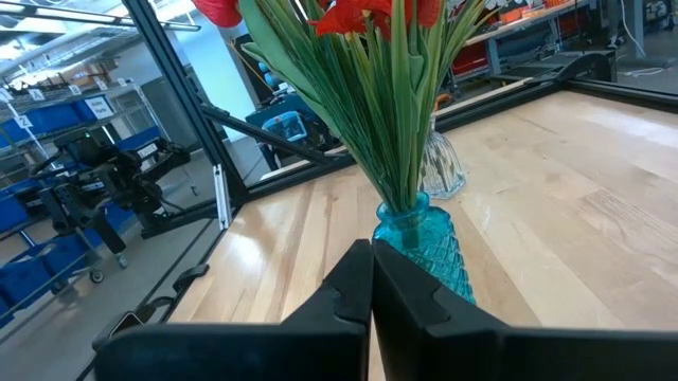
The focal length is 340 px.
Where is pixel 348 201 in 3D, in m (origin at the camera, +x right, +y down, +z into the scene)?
(0.012, 0.015, 0.595)

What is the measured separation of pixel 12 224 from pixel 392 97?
12.424 feet

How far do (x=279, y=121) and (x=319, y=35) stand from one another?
267.8 cm

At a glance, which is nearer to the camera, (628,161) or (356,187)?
(628,161)

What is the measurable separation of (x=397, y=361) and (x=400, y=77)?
14.7 cm

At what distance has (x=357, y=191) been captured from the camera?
61.7 cm

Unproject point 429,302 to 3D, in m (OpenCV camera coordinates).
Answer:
(0.017, 0.021, 0.066)

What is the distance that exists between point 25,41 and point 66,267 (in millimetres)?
2694

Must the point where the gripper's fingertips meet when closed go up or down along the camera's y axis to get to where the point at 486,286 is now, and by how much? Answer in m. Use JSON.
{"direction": "down", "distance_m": 0.066}

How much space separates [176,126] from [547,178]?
16.402ft

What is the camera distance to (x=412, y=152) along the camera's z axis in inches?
8.01

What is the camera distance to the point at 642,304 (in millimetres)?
242

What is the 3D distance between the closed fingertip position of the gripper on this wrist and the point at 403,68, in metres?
0.11

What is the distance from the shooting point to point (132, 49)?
4343 mm

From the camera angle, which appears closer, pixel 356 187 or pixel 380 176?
pixel 380 176

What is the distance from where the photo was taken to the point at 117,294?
286.9cm

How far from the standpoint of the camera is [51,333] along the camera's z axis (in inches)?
104.06

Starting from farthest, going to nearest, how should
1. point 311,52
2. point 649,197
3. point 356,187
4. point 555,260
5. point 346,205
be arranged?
point 356,187, point 346,205, point 649,197, point 555,260, point 311,52

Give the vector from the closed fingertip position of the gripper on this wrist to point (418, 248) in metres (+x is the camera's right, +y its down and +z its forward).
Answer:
(0.037, 0.015, 0.102)

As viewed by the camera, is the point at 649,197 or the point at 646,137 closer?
the point at 649,197

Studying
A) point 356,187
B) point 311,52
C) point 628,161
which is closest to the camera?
point 311,52

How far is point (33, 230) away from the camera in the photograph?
3.25 m

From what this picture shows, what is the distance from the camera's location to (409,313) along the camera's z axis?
0.07m

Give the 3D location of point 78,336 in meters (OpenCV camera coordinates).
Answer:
(-1.879, 1.024, 2.435)

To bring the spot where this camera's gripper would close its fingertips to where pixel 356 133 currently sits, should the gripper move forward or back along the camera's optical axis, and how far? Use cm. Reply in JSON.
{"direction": "forward", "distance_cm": 9.1}

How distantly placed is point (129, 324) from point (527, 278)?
438mm

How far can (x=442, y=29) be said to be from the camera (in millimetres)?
180
